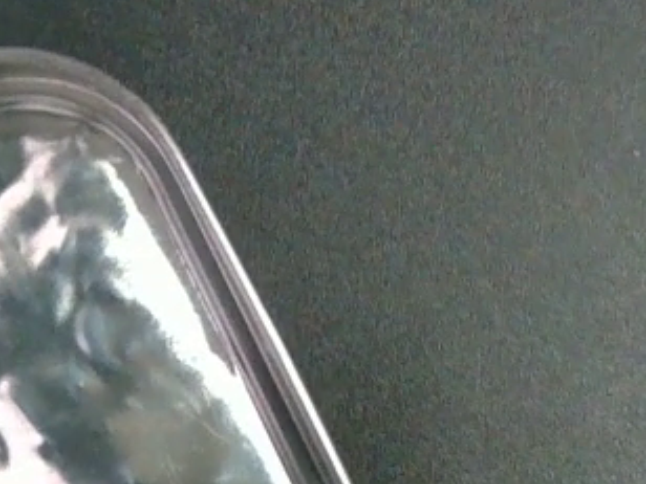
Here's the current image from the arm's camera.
<question>I'd like the distance from the camera to the spot at (x=112, y=441).
a. 10.4 cm b. 5.0 cm c. 21.7 cm d. 45.3 cm</question>
<answer>a</answer>
<question>How far apart, point to point, are the spot at (x=112, y=441) and the spot at (x=548, y=66)?
a. 3.3 cm b. 1.6 cm c. 13.3 cm d. 6.6 cm</question>
<answer>d</answer>
<question>I need to know: is the spot at (x=548, y=66) over 4 cm from the camera?
a. No b. Yes</question>
<answer>b</answer>
<question>Work out how far the spot at (x=57, y=204) is from the camera's viewpoint.
a. 2.6 cm b. 5.1 cm c. 10.3 cm d. 20.6 cm</question>
<answer>c</answer>
<question>How far into the scene is the spot at (x=311, y=451), counting from the camera?
a. 10.5 cm b. 22.2 cm c. 99.0 cm d. 46.9 cm</question>
<answer>a</answer>
<question>Can you tell how far the spot at (x=626, y=422) is from the camera?
a. 46.6 cm b. 10.7 cm c. 22.3 cm d. 97.1 cm</question>
<answer>b</answer>
<question>camera to the spot at (x=498, y=72) distance pls
a. 10.7 cm b. 7.0 cm</question>
<answer>a</answer>
